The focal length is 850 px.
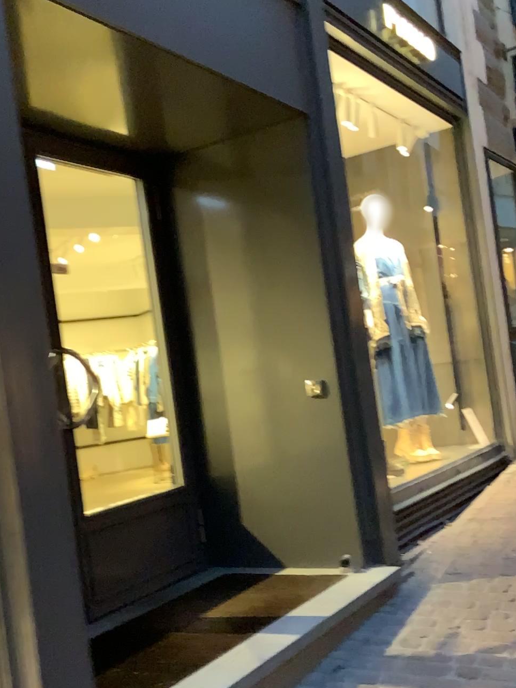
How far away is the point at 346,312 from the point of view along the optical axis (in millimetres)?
4210

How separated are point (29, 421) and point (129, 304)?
249 cm

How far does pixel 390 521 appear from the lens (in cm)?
468

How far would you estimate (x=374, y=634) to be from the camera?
3.47 m

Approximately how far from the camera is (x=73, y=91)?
3.36 meters

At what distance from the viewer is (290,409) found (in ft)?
14.1

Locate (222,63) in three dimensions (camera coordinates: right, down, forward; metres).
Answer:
(-0.15, -1.17, 3.60)

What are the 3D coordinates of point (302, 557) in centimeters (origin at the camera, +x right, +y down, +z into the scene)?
(23, 109, 430)

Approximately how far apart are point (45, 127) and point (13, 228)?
5.35 ft

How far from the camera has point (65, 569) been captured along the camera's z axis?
225 cm

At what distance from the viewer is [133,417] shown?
4.70 meters

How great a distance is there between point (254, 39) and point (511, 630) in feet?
8.96

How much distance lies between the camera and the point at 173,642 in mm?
3231

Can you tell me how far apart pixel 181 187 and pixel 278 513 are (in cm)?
177

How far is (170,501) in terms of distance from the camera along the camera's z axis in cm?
434

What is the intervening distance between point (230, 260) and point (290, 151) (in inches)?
24.7

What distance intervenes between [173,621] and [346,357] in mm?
1502

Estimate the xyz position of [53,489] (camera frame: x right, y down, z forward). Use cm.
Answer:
(-55, 39, 228)
